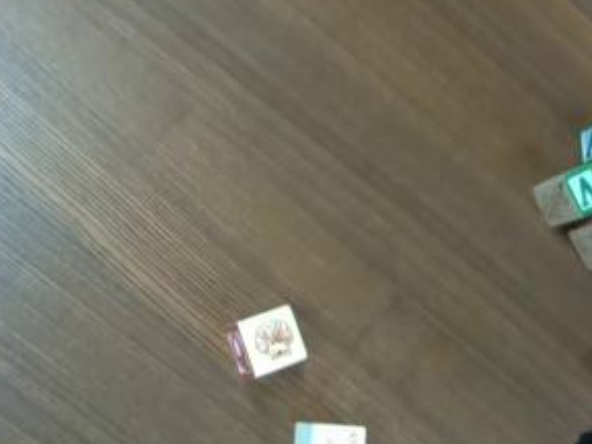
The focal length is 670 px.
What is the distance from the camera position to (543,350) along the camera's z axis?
0.433 metres

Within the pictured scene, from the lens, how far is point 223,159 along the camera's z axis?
390mm

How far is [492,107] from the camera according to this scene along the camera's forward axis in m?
0.467

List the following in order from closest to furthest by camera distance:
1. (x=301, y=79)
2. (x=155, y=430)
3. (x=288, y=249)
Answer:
(x=155, y=430) < (x=288, y=249) < (x=301, y=79)

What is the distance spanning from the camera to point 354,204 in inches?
16.23

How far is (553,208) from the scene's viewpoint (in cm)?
45.1

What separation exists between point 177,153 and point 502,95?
237 mm

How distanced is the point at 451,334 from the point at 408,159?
0.372 feet

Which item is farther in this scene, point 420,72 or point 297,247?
point 420,72

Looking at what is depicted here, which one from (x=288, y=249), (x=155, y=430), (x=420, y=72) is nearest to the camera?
(x=155, y=430)

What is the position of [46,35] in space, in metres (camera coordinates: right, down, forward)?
(-0.142, -0.105, 0.371)

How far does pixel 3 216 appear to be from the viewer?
341mm

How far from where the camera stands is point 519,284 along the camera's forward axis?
0.439 metres

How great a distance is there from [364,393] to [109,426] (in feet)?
0.468

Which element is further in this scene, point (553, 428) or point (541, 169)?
point (541, 169)

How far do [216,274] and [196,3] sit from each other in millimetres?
170

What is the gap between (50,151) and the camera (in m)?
0.357

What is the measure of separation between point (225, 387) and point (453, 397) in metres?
0.141

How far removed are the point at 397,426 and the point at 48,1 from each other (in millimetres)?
317

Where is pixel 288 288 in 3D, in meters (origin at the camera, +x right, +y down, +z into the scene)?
(-0.005, 0.038, 0.385)

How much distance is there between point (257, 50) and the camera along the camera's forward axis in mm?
416

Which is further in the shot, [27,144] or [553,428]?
[553,428]

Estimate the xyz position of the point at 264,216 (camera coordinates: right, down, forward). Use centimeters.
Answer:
(-1.9, -0.3, 39.0)
